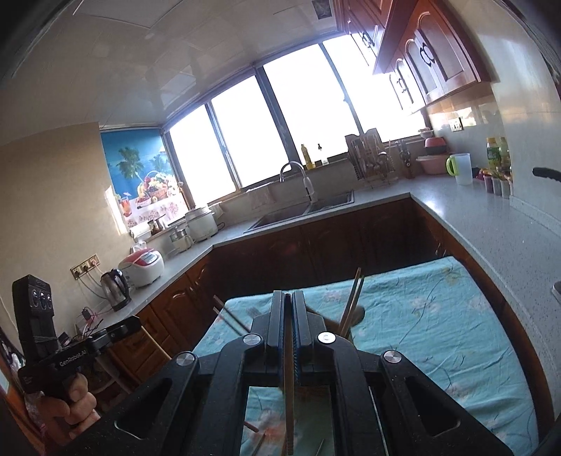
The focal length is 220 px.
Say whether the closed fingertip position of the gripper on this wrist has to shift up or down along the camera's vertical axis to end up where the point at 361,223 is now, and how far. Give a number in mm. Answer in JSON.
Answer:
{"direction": "up", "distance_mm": 136}

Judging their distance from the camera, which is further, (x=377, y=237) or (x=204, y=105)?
(x=204, y=105)

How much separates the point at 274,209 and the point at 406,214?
1.159 m

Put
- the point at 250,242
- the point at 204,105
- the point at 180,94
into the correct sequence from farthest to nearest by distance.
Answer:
the point at 204,105 → the point at 180,94 → the point at 250,242

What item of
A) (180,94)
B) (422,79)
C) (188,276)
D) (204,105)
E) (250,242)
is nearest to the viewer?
(422,79)

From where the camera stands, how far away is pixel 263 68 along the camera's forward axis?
1606 millimetres

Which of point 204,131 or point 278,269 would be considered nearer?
point 278,269

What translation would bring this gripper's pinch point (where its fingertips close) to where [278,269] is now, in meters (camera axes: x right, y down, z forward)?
(-0.048, 0.169, 1.391)

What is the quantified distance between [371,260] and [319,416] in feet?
3.754

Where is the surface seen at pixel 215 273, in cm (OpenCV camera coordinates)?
(-52.8, 24.4, 156.6)

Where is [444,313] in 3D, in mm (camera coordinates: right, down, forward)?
(343, 156, 352)

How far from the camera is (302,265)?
1.450m

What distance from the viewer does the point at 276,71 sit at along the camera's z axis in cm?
160.8

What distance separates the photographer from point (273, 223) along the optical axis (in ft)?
4.945

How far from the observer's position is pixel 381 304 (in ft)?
1.565

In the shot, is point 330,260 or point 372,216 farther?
point 330,260

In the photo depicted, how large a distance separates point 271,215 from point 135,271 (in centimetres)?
115.7

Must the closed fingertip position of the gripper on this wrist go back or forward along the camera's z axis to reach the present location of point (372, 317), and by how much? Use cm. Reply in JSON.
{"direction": "forward", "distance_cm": 32.3}

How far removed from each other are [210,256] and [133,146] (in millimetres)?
1502

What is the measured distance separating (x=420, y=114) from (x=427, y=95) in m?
0.783

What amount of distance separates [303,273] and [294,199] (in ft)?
2.256

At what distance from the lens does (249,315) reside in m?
0.641

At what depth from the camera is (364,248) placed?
127.8 cm

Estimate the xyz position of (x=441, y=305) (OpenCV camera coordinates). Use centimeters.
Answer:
(35.1, 14.5, 37.5)

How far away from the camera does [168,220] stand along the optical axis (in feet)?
6.508

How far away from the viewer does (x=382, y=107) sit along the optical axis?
1.483 m

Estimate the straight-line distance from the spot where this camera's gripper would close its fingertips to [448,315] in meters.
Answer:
0.424
